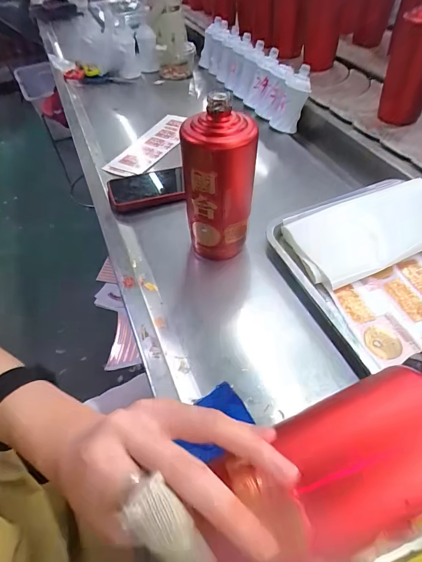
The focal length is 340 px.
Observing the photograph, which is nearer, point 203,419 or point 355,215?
point 203,419

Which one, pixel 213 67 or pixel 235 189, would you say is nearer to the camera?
pixel 235 189

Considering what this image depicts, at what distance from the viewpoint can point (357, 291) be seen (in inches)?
16.79

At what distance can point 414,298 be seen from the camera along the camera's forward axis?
1.384 feet

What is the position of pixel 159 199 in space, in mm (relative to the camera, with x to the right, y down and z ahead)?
(-82, -131, 543)

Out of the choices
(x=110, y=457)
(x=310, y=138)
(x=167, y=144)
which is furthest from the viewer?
(x=310, y=138)

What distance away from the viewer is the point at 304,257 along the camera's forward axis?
45.1 centimetres

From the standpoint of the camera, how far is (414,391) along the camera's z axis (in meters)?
0.211

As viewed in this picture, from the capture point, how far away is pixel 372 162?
0.583 meters

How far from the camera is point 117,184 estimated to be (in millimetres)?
568

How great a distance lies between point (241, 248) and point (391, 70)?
50.7 centimetres

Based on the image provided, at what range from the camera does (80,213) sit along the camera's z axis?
5.178 feet

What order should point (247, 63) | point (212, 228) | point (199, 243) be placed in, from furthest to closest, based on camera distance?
point (247, 63) > point (199, 243) > point (212, 228)

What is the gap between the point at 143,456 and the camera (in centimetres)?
17.9

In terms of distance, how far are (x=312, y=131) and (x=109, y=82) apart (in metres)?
0.570

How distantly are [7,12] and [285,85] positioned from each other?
6.689 ft

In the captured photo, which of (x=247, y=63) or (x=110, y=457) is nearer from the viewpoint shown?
(x=110, y=457)

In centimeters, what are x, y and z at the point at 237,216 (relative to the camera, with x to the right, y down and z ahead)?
(3.2, -7.7, 40.9)

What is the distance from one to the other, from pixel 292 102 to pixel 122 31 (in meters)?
0.533

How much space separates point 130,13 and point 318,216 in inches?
42.98

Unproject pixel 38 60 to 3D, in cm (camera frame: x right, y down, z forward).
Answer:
(-105.1, -134.3, 207.1)

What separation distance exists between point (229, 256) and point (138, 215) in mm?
172

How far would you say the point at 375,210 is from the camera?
0.477 m
